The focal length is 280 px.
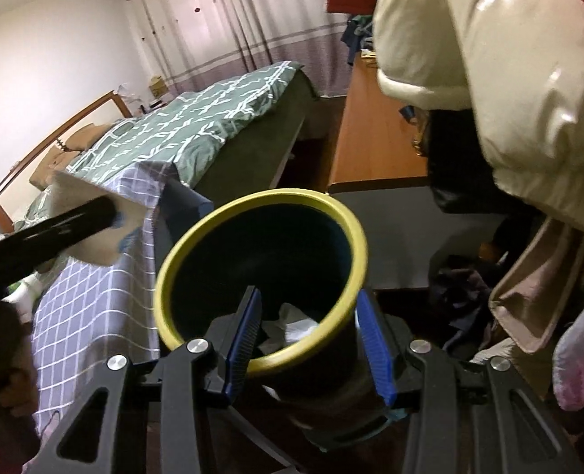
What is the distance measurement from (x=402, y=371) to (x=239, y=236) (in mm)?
323

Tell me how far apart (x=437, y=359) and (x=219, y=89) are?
209.8 centimetres

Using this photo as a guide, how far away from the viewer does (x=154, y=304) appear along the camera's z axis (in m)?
0.264

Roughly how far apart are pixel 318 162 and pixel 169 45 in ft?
8.144

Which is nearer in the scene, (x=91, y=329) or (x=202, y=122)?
(x=91, y=329)

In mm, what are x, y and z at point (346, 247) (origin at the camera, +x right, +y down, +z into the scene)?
(59, 11, 294)

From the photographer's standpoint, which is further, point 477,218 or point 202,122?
point 202,122

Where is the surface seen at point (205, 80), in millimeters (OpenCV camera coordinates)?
(-1036, -1802, 2726)

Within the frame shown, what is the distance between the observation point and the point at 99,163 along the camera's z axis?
1.558 metres

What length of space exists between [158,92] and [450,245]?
3.644 metres

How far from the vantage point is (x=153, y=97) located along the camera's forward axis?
9.687 feet

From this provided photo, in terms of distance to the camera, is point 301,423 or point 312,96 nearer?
point 301,423

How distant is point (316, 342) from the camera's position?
19.8 centimetres

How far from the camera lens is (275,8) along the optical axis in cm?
203.3

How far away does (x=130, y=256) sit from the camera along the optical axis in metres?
0.281

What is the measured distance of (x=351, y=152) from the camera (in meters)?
0.614

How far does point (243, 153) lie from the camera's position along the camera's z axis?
109.6 cm

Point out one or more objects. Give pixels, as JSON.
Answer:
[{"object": "cup", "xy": [105, 245]}]
